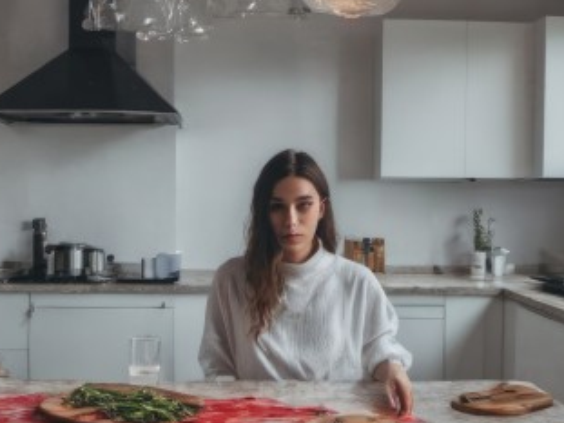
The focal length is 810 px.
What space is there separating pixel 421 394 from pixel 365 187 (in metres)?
2.72

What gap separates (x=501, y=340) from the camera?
3803mm

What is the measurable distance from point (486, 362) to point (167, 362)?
5.02 ft

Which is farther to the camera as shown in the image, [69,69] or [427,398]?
[69,69]

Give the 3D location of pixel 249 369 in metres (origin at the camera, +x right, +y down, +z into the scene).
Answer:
(-0.09, 0.42, 2.14)

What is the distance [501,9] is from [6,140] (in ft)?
9.12

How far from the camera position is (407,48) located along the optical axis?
13.5 ft

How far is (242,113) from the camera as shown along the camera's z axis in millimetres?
4391

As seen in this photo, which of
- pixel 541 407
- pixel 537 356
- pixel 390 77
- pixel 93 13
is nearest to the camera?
pixel 541 407

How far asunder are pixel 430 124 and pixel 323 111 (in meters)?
0.61

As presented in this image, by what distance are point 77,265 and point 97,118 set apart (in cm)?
77

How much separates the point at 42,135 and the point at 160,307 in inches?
48.4

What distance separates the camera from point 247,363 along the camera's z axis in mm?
2146

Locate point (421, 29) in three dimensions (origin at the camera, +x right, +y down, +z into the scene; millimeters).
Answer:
(702, -912, 4117)

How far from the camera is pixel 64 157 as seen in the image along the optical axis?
170 inches

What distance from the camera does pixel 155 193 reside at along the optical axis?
171 inches

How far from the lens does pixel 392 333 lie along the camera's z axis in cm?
217

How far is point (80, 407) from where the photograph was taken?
1.58 m

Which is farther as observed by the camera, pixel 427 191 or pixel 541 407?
pixel 427 191

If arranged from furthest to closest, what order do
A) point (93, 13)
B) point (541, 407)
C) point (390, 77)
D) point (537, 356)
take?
point (390, 77) → point (537, 356) → point (93, 13) → point (541, 407)

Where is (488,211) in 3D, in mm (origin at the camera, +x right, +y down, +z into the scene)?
(1149, 2, 4527)

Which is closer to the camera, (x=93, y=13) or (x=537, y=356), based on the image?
(x=93, y=13)

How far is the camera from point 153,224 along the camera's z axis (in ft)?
14.3
